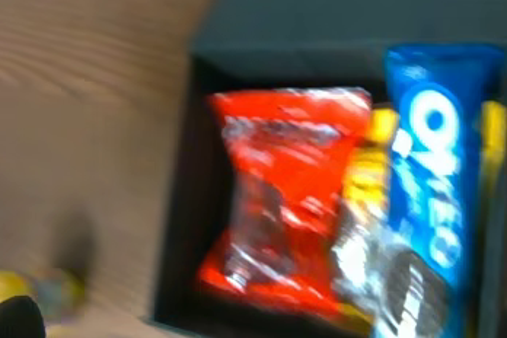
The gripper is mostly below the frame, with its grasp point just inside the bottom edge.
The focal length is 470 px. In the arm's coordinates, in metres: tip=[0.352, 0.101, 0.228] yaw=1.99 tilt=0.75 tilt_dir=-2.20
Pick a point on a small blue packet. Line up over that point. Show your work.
Small blue packet: at (440, 75)
Going straight down, the gripper lands at: (399, 283)
Gap right in the image: about 0.027 m
Gap up in the image: about 0.102 m
Image right, in the arm's axes = (cos(yaw), sin(yaw)) = (cos(1.99), sin(1.99)) = (-0.407, 0.913)
Image up, in the arm's axes = (-sin(yaw), cos(yaw)) = (-0.913, -0.407)
Move = gap right * image right + gap up * image up = 0.027 * (-0.407, 0.913) + 0.102 * (-0.913, -0.407) = (-0.104, -0.017) m
New position = tip + move = (0.352, 0.101) + (-0.104, -0.017) = (0.248, 0.084) m
Length of the move = sqrt((-0.104)^2 + (-0.017)^2) = 0.105 m
Lined up before the move (within 0.02 m)? 0.105 >= 0.02, so no
